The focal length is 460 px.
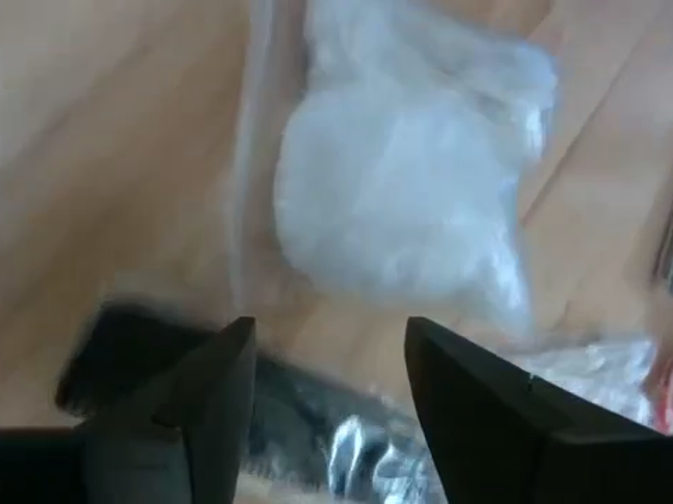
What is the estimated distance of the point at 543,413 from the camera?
64mm

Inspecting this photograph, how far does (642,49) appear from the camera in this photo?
0.207m

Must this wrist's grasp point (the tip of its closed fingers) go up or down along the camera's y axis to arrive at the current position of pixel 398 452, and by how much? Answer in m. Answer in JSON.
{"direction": "down", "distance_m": 0.043}

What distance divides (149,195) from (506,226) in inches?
4.42

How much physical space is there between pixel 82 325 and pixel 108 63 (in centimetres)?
5.9

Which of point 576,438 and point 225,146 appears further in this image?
point 225,146

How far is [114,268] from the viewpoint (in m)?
0.099

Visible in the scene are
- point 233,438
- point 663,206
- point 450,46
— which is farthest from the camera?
point 663,206

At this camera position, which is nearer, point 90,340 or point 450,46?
point 90,340

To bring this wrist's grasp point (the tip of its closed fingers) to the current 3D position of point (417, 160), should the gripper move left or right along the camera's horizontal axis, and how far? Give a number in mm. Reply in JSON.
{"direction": "right", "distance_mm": 23}

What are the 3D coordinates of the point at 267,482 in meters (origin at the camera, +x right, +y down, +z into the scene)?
(-0.019, 0.064, 0.123)

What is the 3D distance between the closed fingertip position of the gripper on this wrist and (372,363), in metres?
0.034

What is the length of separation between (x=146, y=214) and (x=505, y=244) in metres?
0.112

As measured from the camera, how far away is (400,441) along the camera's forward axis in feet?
0.473

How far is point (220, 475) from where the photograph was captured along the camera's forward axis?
0.232 ft

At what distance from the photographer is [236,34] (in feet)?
0.366

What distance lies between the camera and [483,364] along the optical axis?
81 mm

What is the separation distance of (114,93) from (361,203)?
0.069 metres

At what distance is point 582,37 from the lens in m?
0.184

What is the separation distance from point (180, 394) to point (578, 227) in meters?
0.176

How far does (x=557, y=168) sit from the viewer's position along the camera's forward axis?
18.1 cm

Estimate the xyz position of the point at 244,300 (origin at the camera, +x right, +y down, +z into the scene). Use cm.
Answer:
(-2.4, 1.3, 11.7)

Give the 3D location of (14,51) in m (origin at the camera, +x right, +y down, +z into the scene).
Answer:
(-0.066, -0.041, 0.087)

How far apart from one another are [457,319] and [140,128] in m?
0.113

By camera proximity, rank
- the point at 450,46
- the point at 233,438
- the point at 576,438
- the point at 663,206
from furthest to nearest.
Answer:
1. the point at 663,206
2. the point at 450,46
3. the point at 233,438
4. the point at 576,438

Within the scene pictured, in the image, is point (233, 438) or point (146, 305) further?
point (146, 305)

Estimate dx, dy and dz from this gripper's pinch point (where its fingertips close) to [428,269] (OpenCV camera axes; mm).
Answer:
(27, -15, 29)
